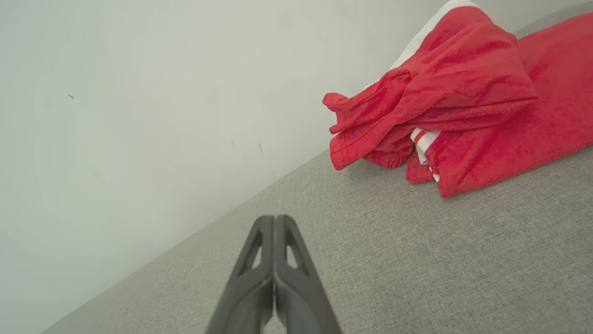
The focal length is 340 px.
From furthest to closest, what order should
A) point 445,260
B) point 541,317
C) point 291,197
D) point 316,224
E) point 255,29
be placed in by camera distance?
point 255,29
point 291,197
point 316,224
point 445,260
point 541,317

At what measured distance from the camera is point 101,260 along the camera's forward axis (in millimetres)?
666

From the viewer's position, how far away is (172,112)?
0.531 m

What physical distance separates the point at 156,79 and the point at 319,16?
0.254m

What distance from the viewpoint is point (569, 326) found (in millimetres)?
151

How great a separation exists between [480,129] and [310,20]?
320mm

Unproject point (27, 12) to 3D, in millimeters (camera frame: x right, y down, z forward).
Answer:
(-363, -210, 445)

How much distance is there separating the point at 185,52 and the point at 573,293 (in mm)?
497

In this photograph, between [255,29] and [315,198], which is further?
[255,29]

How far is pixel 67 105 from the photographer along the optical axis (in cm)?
51.2

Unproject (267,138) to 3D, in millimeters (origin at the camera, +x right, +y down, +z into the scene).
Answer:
(-50, -48, 568)

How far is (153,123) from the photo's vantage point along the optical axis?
0.538 m

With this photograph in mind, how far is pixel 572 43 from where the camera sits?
0.878ft

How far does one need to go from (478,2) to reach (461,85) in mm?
360

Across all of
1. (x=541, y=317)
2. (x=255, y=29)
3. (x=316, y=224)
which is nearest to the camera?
(x=541, y=317)

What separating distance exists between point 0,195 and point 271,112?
1.681ft

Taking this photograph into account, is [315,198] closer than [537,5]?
Yes

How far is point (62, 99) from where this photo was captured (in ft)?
1.664

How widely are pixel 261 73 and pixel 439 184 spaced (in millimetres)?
348

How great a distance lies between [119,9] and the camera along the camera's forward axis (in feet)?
1.505

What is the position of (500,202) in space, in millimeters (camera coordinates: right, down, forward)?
(131, 23, 221)

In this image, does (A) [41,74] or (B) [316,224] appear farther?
(A) [41,74]

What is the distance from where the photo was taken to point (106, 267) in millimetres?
676
